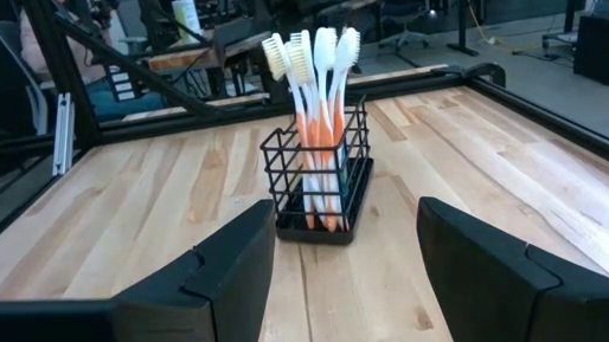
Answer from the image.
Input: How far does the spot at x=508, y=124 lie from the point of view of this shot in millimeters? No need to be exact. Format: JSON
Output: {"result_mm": 547}
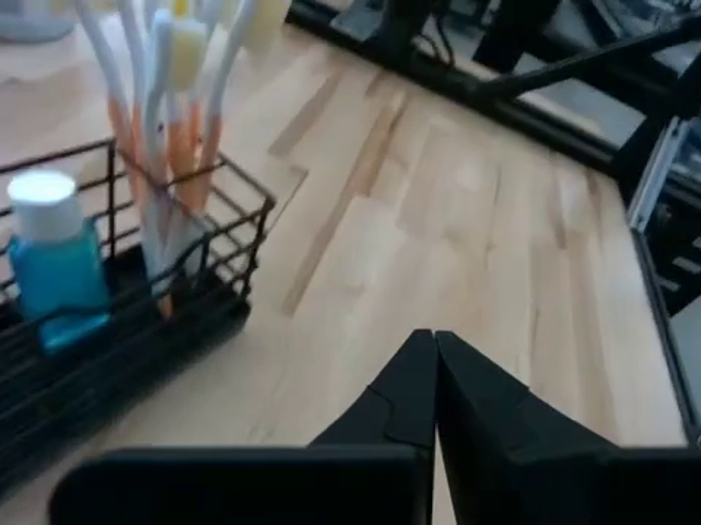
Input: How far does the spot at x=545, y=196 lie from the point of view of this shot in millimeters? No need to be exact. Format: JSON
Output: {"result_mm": 533}
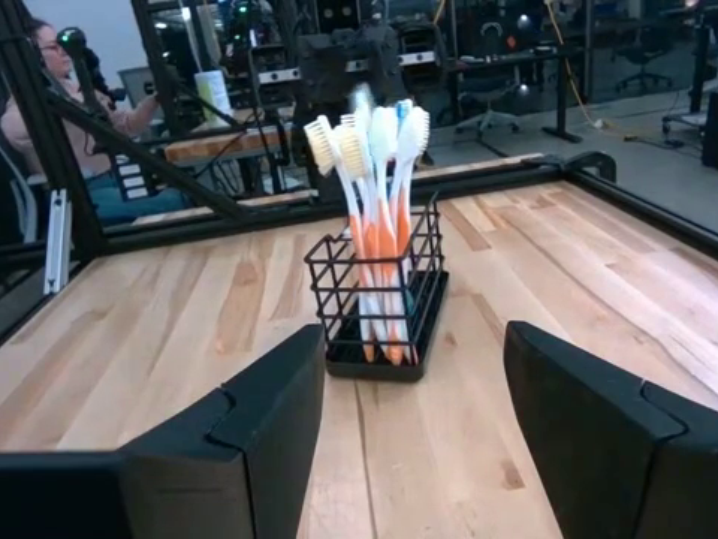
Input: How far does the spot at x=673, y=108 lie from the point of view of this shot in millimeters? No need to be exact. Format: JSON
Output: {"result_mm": 4179}
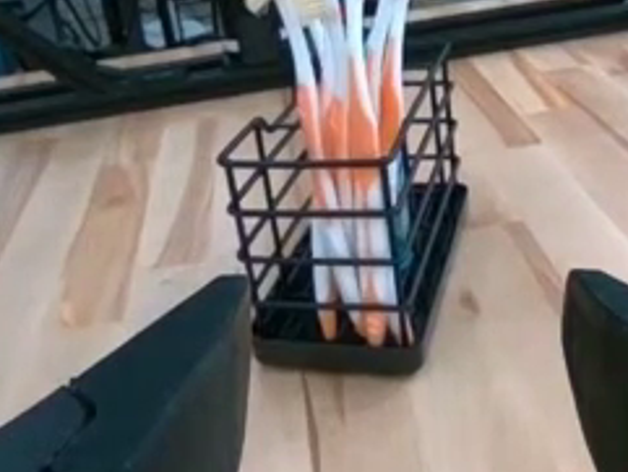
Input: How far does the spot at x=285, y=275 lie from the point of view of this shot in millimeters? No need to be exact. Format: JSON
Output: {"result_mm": 417}
